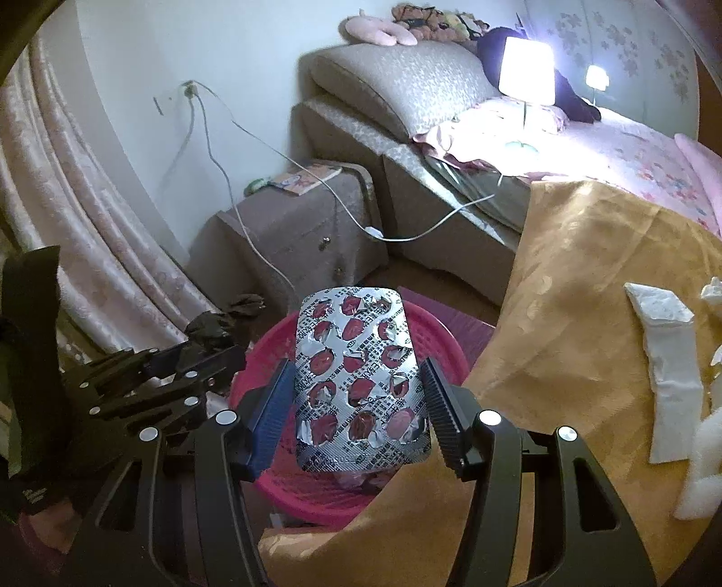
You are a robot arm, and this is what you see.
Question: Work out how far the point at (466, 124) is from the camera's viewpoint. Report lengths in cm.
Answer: 77.9 cm

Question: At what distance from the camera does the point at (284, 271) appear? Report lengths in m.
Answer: 0.803 m

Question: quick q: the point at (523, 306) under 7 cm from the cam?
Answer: no

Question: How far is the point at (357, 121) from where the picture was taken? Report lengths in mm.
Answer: 826 mm

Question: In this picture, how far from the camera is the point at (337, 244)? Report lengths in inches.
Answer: 35.3 in

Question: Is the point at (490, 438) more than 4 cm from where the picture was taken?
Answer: yes

